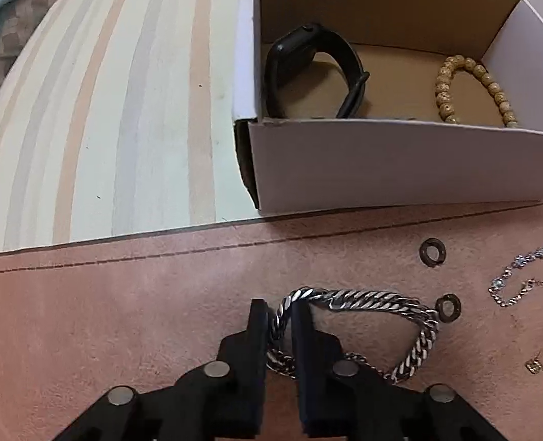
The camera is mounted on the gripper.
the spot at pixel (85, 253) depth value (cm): 14
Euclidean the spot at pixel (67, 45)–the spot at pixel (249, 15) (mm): 215
